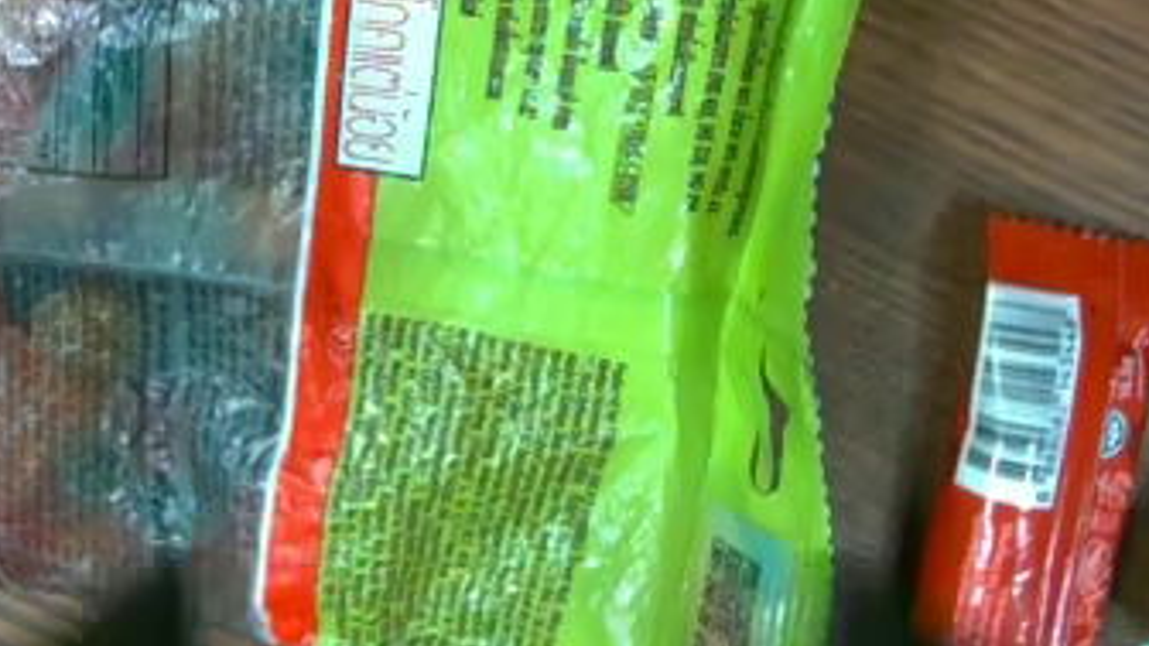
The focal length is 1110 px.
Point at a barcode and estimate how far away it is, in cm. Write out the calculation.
Position in the image: (1034, 319)
Opposite edges: (1005, 501), (1039, 291)
Apparent size = sqrt((1039 - 1005)^2 + (501 - 291)^2) = 213 px
Actual size ≈ 3.3 cm
Distance = focal length * actual size / apparent size = 1110 * 3.3 / 213 = 17.2 cm
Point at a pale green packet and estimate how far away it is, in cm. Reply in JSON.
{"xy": [487, 8], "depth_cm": 14.5}
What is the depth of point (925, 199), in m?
0.176
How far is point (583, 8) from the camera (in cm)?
14.4
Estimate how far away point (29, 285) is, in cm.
15.6
